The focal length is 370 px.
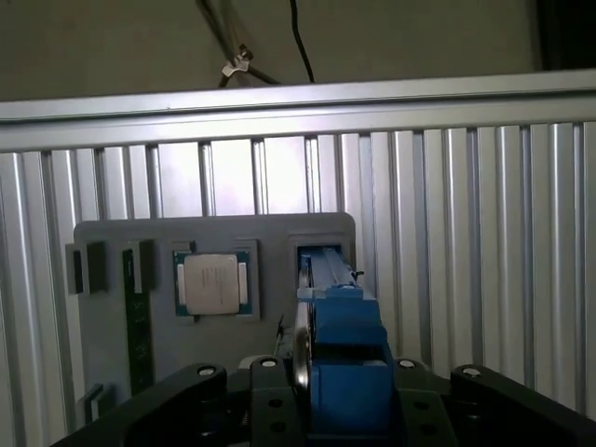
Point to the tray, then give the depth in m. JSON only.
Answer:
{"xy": [280, 234], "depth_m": 0.265}

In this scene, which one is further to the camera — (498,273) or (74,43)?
(74,43)

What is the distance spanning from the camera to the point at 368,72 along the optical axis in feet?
3.425

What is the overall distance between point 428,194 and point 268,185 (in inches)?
4.72

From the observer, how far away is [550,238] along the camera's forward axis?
0.901 ft

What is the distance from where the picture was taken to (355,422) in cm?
8.9

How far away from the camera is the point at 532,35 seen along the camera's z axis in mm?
1049

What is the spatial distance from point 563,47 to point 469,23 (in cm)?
25.5

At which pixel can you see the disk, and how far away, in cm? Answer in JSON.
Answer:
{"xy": [340, 326], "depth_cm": 10.1}

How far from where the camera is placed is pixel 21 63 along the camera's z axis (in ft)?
3.472

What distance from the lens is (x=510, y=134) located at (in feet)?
0.887

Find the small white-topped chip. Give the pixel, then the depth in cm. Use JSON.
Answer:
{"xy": [212, 284], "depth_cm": 25.3}

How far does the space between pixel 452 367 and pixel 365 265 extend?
0.103 m

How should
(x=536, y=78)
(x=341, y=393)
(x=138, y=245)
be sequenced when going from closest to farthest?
(x=341, y=393) → (x=138, y=245) → (x=536, y=78)

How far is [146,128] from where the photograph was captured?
0.269 m

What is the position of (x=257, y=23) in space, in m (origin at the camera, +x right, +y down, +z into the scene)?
(-0.121, -0.576, 1.032)

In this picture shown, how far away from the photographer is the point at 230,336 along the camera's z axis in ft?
0.880

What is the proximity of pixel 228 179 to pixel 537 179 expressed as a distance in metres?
0.232

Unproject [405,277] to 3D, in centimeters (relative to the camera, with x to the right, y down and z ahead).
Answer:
(8.0, 4.0, 27.5)

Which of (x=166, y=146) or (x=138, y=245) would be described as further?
(x=166, y=146)
